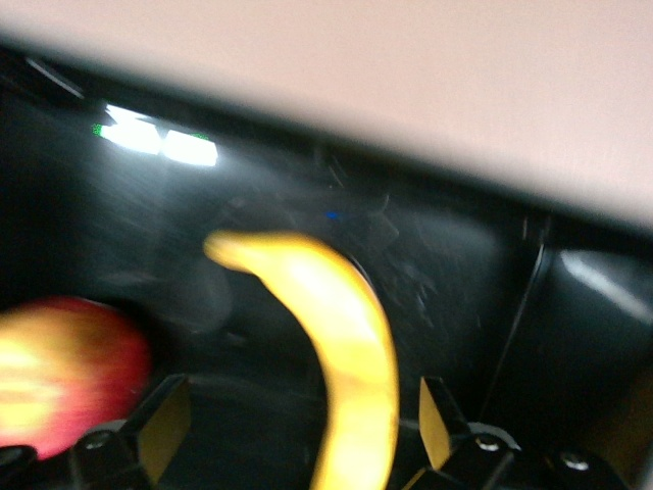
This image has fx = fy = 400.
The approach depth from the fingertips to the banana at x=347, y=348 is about 3.5 centimetres.
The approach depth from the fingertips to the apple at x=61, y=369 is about 1.0 centimetres.
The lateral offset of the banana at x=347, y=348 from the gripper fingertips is 1.9 centimetres to the right.
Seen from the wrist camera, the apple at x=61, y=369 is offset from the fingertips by 10.9 centimetres to the left.
